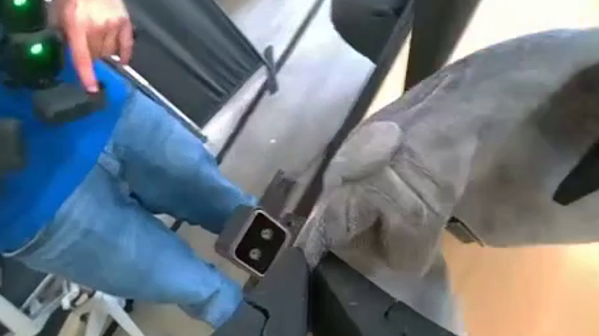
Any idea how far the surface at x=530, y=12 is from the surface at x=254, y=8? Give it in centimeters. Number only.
295.2
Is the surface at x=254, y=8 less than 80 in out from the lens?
Nope.
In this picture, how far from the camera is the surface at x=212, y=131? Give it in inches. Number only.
92.2
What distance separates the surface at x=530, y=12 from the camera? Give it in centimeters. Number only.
36.4
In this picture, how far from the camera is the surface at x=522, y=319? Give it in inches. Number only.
9.2
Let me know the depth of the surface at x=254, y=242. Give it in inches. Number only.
12.9
